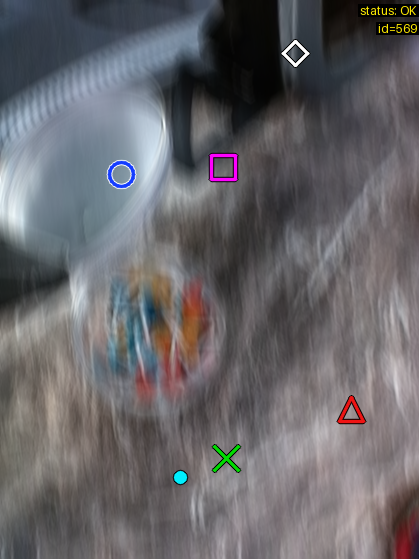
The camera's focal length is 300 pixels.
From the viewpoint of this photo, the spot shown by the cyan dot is 22.2 centimeters away.
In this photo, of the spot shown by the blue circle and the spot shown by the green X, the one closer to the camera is the spot shown by the blue circle.
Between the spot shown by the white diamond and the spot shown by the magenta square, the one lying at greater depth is the spot shown by the magenta square.
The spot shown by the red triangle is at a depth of 25.0 centimeters.
